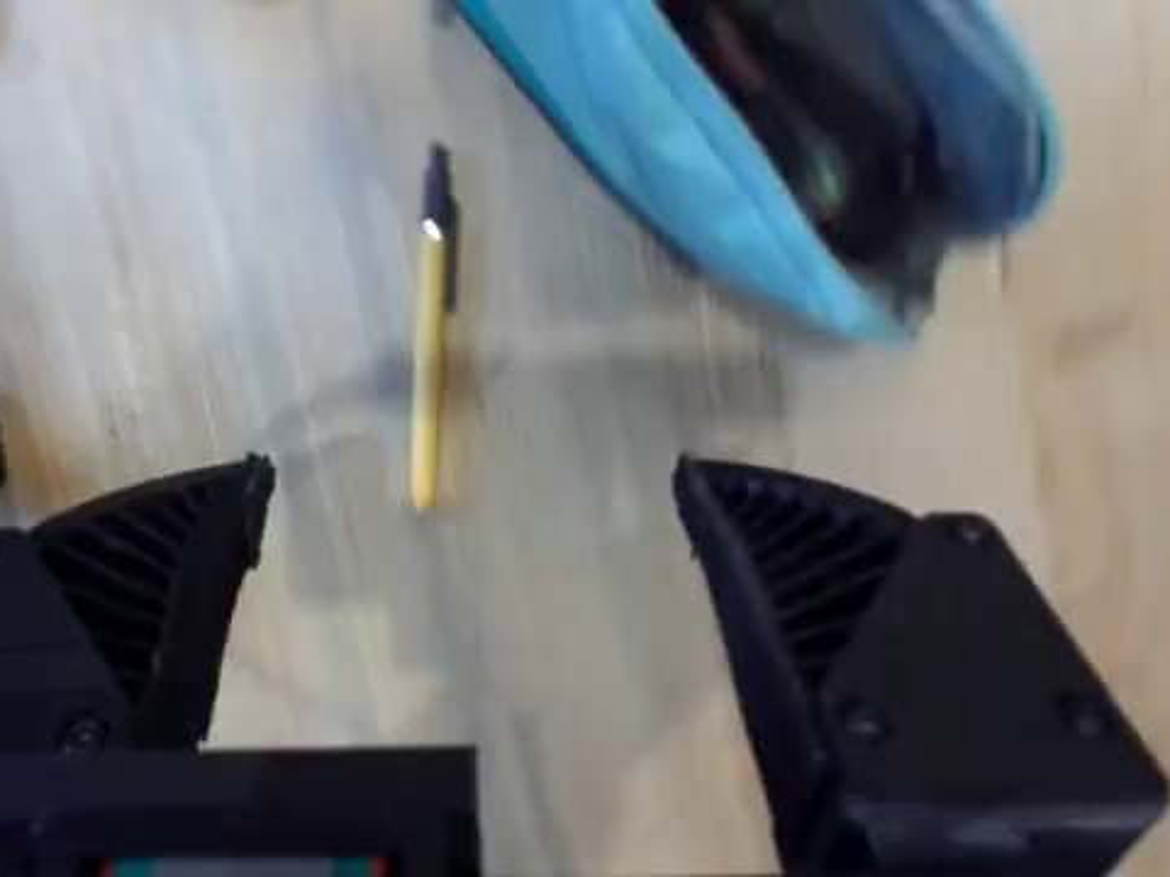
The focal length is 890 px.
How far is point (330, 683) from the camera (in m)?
0.382
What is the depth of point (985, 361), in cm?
35.4
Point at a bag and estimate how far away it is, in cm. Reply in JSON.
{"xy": [681, 118], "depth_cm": 27.1}
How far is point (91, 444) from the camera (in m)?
0.375
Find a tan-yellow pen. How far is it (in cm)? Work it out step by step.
Pixel: (437, 230)
Endpoints: (424, 510), (441, 148)
Span in pixels = √((441 − 424)² + (510 − 148)²) = 362 px
Real span ≈ 14.5 cm
Depth = focal length × real span ÷ span in pixels = 890 × 14.5 ÷ 362 = 35.6 cm
